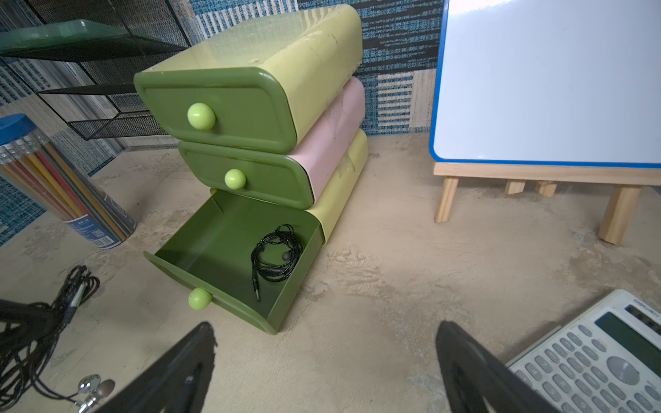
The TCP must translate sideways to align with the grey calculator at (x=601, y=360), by 23.2 cm right.
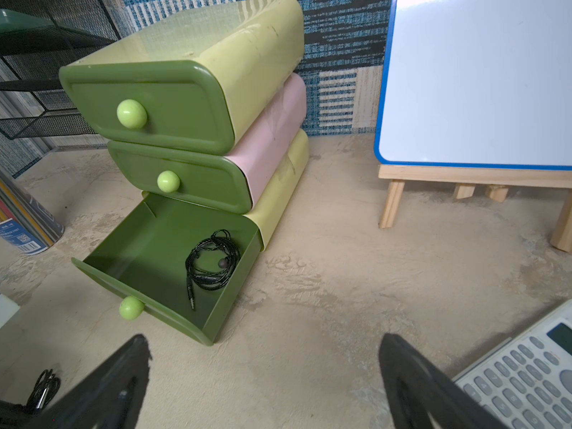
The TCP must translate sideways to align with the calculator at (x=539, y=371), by 22.4 cm right.
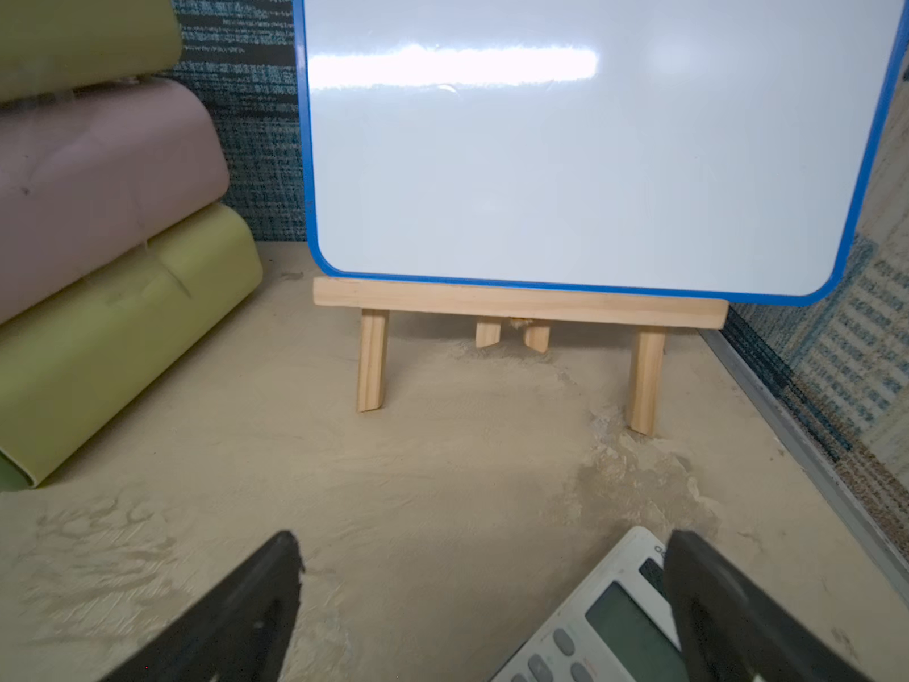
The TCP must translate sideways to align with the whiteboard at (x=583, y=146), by 5.0 cm right.
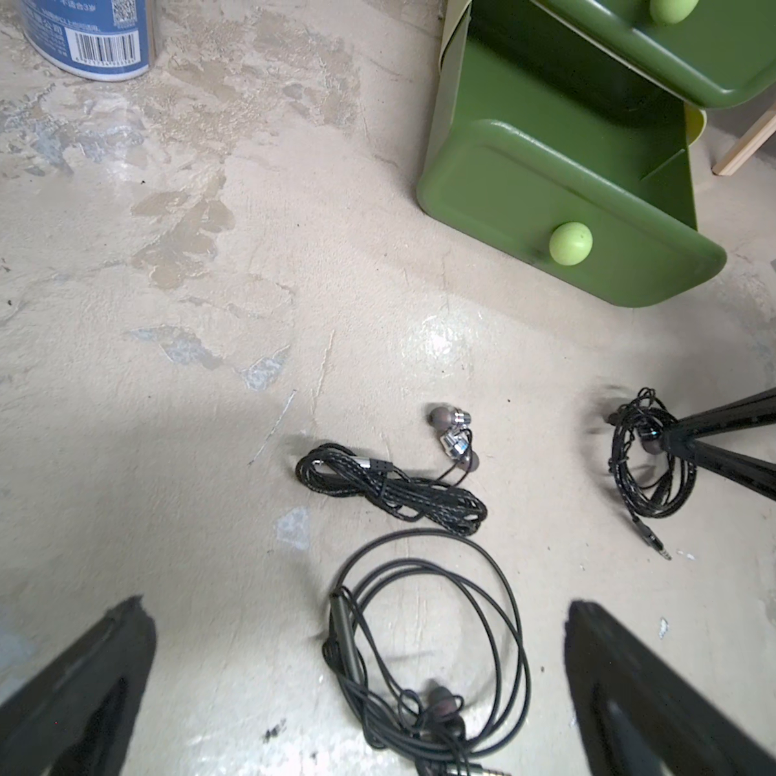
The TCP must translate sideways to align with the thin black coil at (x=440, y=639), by 3.5 cm right.
